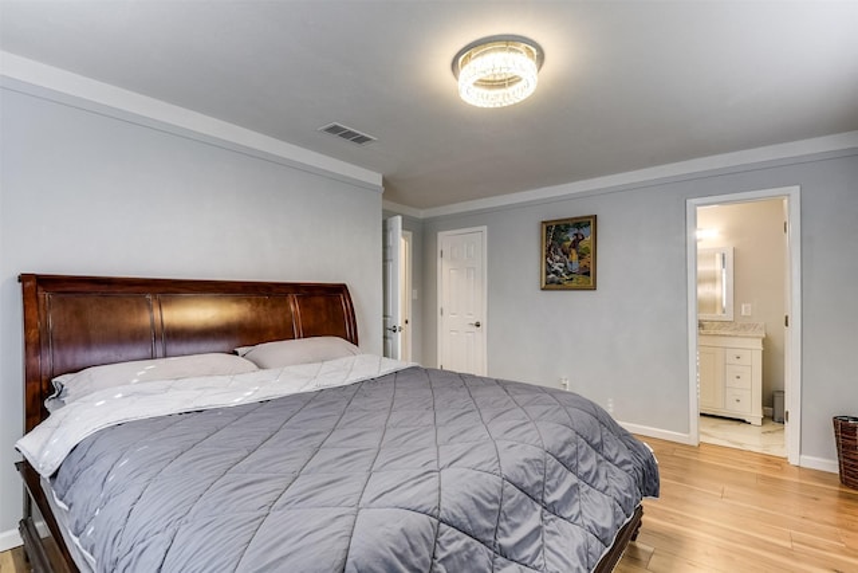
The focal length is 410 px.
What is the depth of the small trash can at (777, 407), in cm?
424.6
